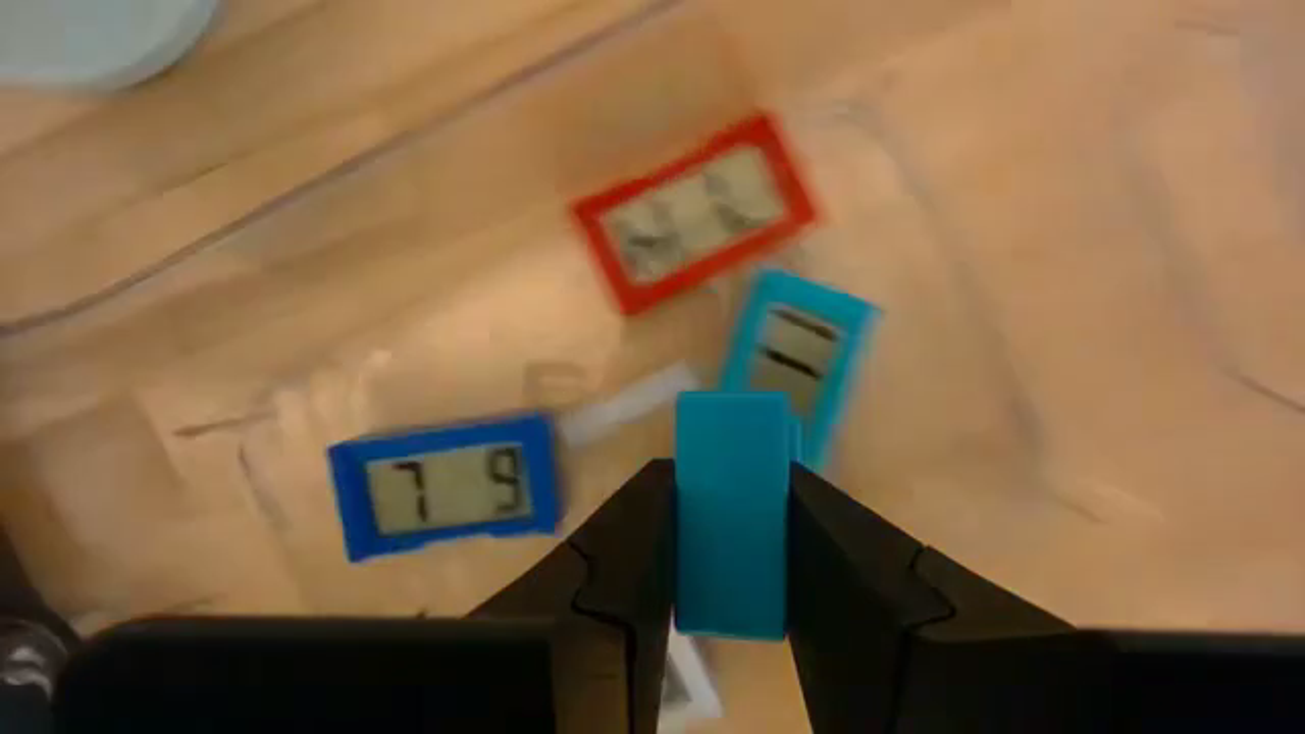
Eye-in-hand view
Question: How far would I have to move to get from the small display at pixel (700, 215) to the green-and-white plug-in charger block at pixel (78, 43) in a straight line (inches)?
Answer: 7.3

Question: What size is the small display at pixel (700, 215) along its longest edge (inches)?
Answer: 2.4

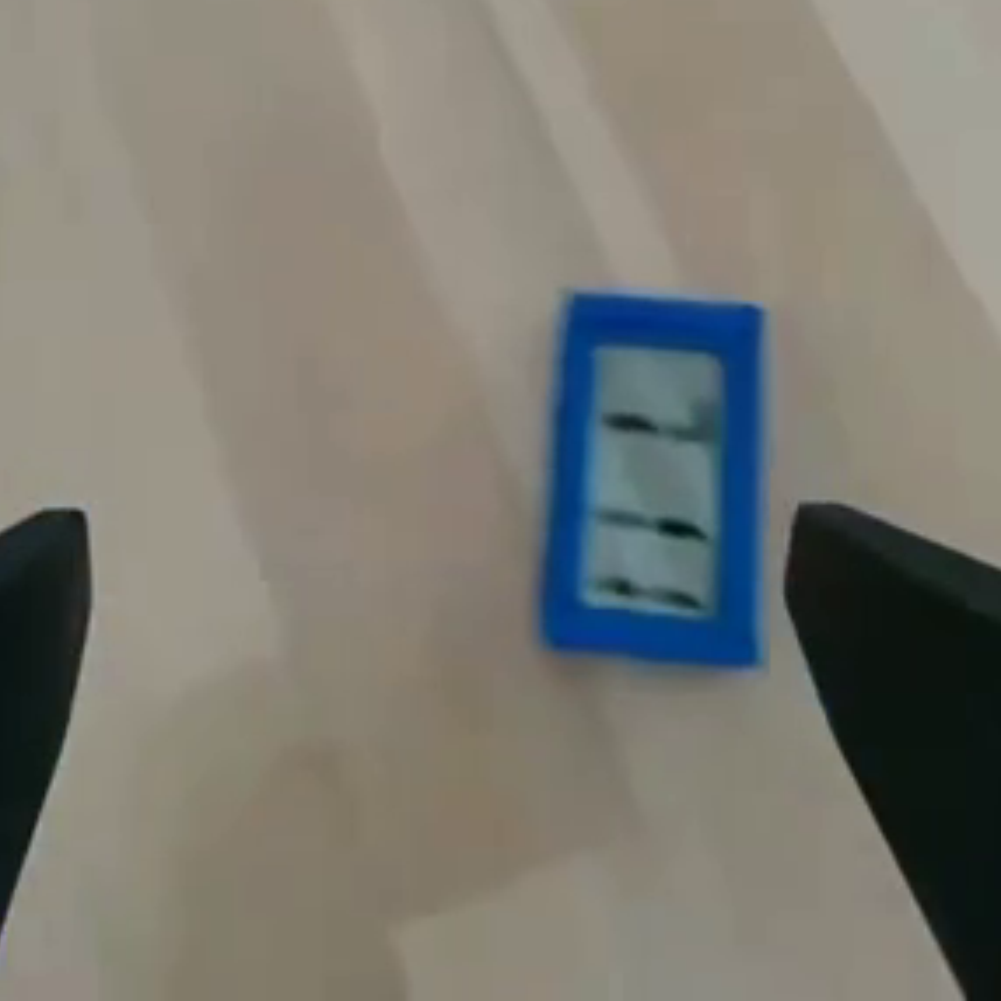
Question: What size is the small blue block at pixel (656, 407) along its longest edge (inches)?
Answer: 2.5

